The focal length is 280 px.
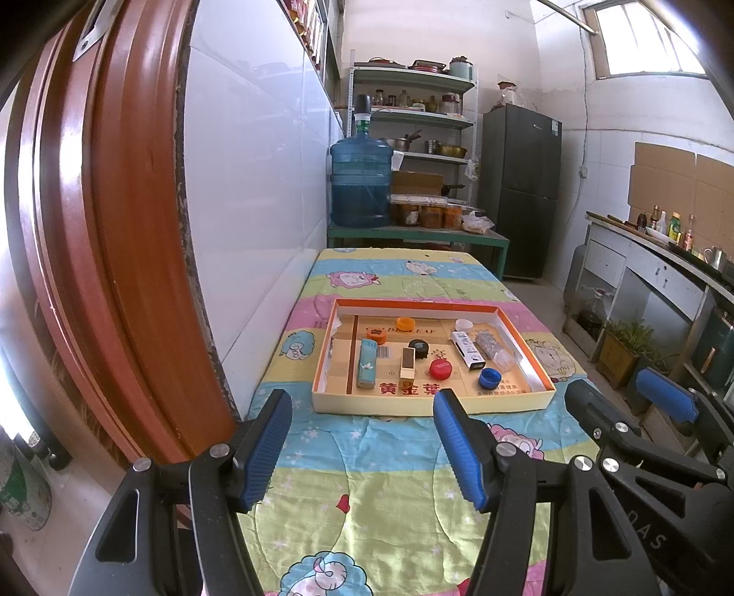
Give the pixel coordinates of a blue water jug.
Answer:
(360,184)

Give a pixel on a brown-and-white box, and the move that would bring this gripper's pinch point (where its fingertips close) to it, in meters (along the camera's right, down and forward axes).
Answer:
(406, 362), offset (0.054, 0.019, 0.222)

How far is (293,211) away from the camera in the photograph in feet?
1.729

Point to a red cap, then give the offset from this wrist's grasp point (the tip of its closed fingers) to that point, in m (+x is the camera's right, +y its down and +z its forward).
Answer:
(440, 368), offset (0.099, 0.028, 0.223)

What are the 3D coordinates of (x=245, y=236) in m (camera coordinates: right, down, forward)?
(-0.139, -0.098, 0.301)

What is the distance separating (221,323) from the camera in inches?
9.99

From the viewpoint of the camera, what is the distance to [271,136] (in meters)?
0.338

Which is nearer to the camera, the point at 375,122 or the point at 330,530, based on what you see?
the point at 330,530

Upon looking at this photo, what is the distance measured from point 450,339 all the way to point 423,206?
35.21 inches

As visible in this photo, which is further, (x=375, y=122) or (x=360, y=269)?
(x=375, y=122)

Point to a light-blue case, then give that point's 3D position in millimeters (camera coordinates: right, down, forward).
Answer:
(366, 364), at (3, 56, 357)

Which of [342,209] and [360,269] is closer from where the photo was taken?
[360,269]

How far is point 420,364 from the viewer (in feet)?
1.243

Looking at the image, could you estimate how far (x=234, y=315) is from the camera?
28.4 centimetres

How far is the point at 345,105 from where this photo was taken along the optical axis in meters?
1.791

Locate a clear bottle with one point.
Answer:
[492, 350]

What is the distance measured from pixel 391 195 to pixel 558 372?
3.379ft

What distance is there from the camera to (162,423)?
0.549 ft

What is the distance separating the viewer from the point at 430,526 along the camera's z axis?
0.190 m

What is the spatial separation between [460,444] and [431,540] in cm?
17.1

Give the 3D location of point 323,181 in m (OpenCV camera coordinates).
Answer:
(-0.145, -0.499, 0.925)

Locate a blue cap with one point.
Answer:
(489, 377)

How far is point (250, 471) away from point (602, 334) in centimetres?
162.6
